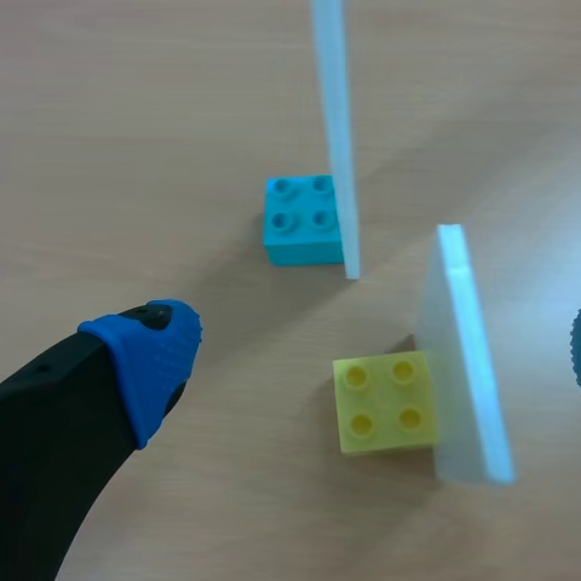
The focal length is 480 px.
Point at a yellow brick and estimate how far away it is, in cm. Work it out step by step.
Location: (384, 392)
Endpoints: (380, 356), (389, 448)
Size in the image = sqrt((389 - 380)^2 + (448 - 356)^2) = 92 px
Actual size: about 3.1 cm
Depth = focal length * actual size / size in the image = 480 * 3.1 / 92 = 16.2 cm
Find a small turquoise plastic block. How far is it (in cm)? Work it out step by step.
Location: (300, 236)
Endpoints: (299, 177), (304, 264)
Size in the image = sqrt((304 - 299)^2 + (264 - 177)^2) = 87 px
Actual size: about 3.6 cm
Depth = focal length * actual size / size in the image = 480 * 3.6 / 87 = 19.9 cm
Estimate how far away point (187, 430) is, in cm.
18.0
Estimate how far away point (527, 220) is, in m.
0.204
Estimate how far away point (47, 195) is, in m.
0.220
